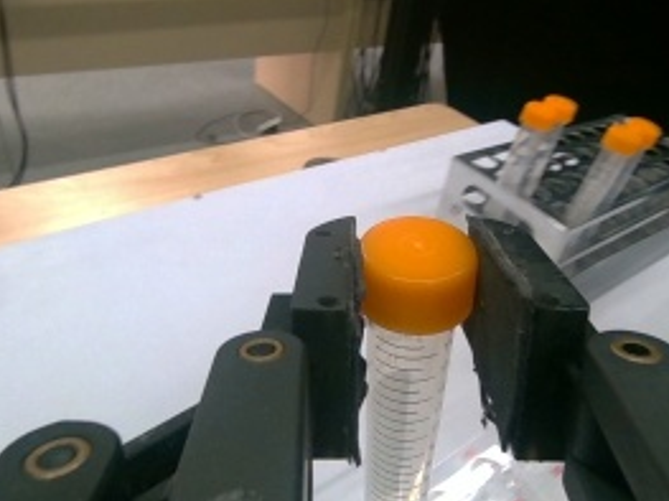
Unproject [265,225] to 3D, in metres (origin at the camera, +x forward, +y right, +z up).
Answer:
(0.426, -0.052, 0.019)

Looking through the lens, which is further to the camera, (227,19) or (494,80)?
(227,19)

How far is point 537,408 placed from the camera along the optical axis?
79 millimetres

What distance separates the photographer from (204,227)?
41.4 centimetres

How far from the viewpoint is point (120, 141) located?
6.189 ft

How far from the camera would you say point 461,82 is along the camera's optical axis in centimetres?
154.4

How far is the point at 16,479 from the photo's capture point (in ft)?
0.181

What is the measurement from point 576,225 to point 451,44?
1328 millimetres

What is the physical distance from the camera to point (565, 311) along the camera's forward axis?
75mm

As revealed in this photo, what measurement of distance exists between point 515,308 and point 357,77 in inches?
76.81

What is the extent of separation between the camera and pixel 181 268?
37.5 cm

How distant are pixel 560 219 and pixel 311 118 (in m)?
1.881

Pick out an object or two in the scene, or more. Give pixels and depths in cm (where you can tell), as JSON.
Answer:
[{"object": "cap", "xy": [420, 273], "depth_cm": 9.5}, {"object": "clear graduated tube", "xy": [408, 372]}]

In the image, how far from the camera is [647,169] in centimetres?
42.5

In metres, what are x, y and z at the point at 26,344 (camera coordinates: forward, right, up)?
(0.307, -0.168, -0.052)

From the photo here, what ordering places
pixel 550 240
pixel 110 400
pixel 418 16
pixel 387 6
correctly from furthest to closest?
pixel 387 6 → pixel 418 16 → pixel 550 240 → pixel 110 400

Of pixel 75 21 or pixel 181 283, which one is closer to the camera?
pixel 181 283

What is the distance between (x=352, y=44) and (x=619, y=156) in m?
1.637
